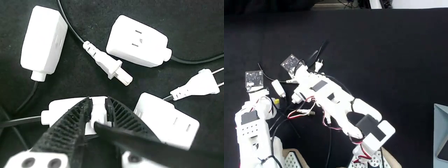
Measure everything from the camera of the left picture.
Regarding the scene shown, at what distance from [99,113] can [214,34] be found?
13.7 cm

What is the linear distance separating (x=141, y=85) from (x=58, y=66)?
7.9 centimetres

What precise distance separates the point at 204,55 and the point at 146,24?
64 mm

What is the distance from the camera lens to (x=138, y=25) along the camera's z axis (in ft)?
0.425

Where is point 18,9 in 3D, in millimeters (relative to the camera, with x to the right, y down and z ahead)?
(-84, -66, 146)

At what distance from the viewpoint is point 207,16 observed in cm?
15.7

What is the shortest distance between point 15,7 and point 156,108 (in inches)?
5.98

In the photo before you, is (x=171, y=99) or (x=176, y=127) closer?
(x=176, y=127)

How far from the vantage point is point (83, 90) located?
0.477 ft

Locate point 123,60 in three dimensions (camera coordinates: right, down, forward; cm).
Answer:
(1.2, -2.0, 14.9)

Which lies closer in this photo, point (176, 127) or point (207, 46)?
point (176, 127)

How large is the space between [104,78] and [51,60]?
48mm

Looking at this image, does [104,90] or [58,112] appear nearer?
[58,112]

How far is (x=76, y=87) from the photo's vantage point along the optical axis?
0.477 feet

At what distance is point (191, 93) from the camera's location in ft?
0.479

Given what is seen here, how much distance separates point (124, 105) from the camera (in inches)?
4.67

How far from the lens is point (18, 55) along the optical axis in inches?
5.65

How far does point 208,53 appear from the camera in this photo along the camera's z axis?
155mm

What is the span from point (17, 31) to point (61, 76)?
0.187 ft

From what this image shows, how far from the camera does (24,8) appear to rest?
146 millimetres

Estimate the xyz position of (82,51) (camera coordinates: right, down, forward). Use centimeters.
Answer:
(-2.5, -2.8, 14.7)
